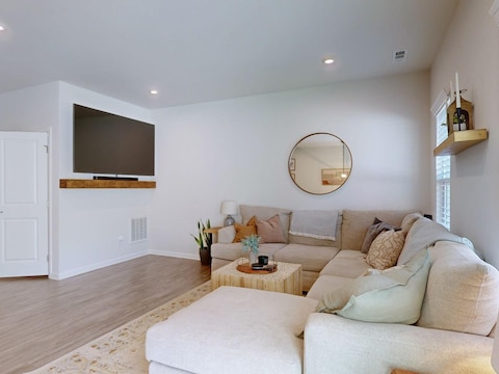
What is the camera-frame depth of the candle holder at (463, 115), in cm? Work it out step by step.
Edge pixels: (461, 89), (448, 134)
Real size across the line of sight ≈ 29.0 cm
Size in the image = √((461 - 448)² + (134 - 89)²) = 47 px
Focal length ≈ 320 px
Depth = focal length · real size / size in the image = 320 · 29.0 / 47 = 197.4 cm
